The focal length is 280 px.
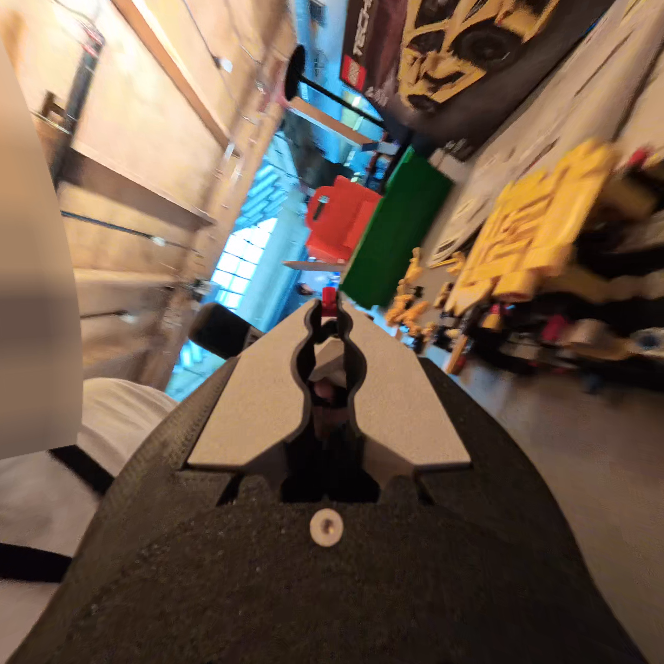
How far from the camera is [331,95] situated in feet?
8.22

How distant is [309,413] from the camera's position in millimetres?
75

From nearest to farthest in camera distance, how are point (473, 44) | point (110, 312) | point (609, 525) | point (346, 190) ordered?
1. point (609, 525)
2. point (473, 44)
3. point (346, 190)
4. point (110, 312)

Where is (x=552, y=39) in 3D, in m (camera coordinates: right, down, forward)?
(0.234, -0.310, 0.300)

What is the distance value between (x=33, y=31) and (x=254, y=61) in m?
3.25

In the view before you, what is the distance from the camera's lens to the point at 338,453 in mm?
263

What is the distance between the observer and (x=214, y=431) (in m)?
0.07

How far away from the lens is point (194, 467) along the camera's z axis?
63mm

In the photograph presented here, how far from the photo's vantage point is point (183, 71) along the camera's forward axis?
3.01 metres

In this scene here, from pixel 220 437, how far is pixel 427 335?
267 mm

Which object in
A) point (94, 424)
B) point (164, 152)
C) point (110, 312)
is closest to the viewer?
point (94, 424)

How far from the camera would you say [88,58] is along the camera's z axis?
2.02 meters

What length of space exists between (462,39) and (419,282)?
0.955ft

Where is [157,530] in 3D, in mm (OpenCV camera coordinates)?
(-33, 37, 53)

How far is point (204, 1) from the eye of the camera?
320.4 centimetres

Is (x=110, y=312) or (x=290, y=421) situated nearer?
(x=290, y=421)

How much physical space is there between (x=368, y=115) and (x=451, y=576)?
3.24m

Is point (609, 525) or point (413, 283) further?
point (413, 283)

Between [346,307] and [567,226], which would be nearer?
[567,226]

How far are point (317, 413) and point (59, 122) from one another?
10.394 ft

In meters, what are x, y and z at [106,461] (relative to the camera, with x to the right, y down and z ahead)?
(-0.196, 0.113, 0.246)

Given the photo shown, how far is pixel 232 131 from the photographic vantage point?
481.9cm

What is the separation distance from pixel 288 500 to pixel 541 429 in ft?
0.71
